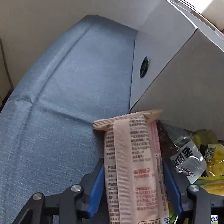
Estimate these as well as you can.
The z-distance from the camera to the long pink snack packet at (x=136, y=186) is 86 millimeters.
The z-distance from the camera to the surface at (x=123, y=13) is 288 millimeters.
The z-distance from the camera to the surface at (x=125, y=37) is 266 millimeters.
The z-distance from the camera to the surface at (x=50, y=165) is 111 millimeters.
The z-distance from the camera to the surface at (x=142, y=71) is 150 millimeters.
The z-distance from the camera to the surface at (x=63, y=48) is 193 millimeters.
